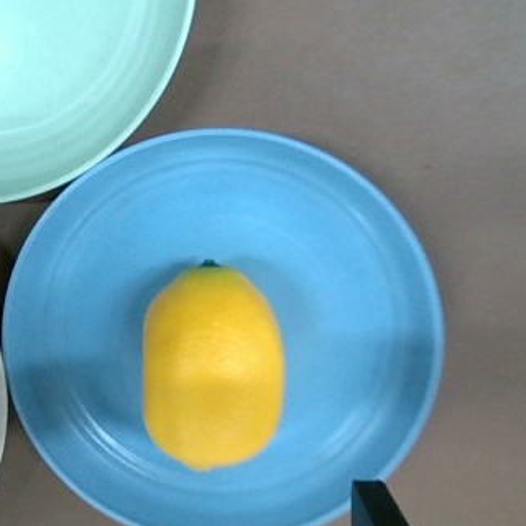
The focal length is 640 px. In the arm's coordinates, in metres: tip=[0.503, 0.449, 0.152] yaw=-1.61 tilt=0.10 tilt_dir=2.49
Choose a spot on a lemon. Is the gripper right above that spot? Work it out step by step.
Lemon: at (212, 365)
Spot straight below the gripper: (190, 366)
Error right in the image ≈ 0.009 m
Error up in the image ≈ 0.000 m
Image right, in the arm's axes = (cos(yaw), sin(yaw)) = (cos(-1.61), sin(-1.61)) = (-0.039, -0.999)
Image up, in the arm's axes = (-sin(yaw), cos(yaw)) = (0.999, -0.039)
Move = error right * image right + error up * image up = 0.009 * (-0.039, -0.999) + 0.000 * (0.999, -0.039) = (0.000, -0.009) m
Target = tip + move = (0.503, 0.449) + (0.000, -0.009) = (0.503, 0.440) m
Distance to move = sqrt(0.000^2 + (-0.009)^2) = 0.009 m
Lined up (within 0.02 m)? 0.009 < 0.02, so yes
